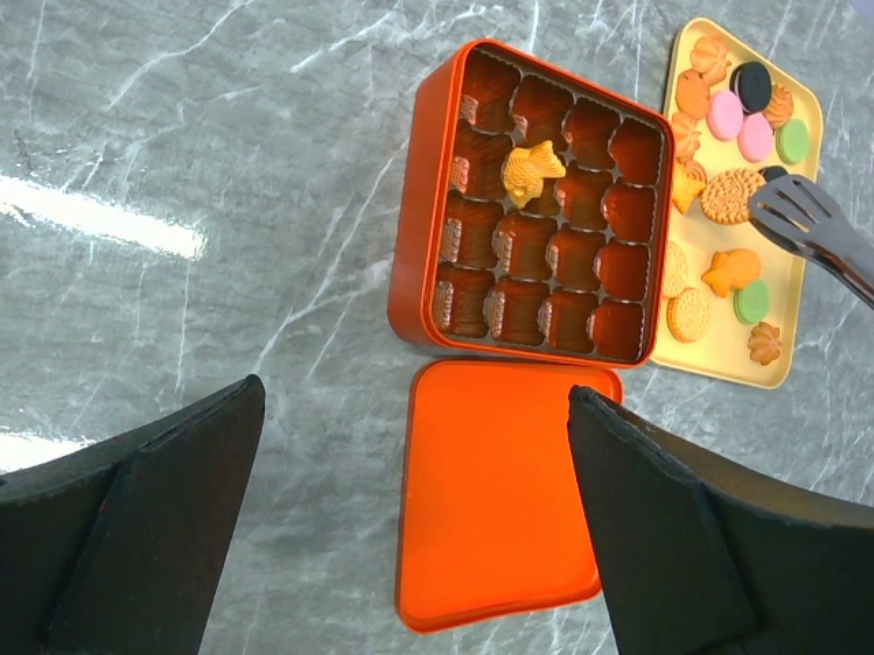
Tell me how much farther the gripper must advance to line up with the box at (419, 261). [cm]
I'd say 15.0 cm.
